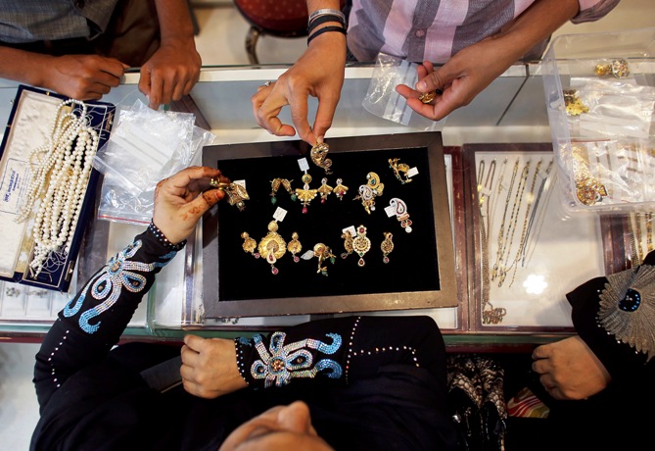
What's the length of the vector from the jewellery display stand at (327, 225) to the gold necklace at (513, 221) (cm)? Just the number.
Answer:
30.0
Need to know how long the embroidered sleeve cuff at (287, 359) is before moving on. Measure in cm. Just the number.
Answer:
12.5
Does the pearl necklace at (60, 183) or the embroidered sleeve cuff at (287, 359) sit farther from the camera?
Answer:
pearl necklace
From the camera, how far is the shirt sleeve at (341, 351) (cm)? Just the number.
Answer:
69.2
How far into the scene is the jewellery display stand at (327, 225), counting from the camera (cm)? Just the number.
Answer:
80.1
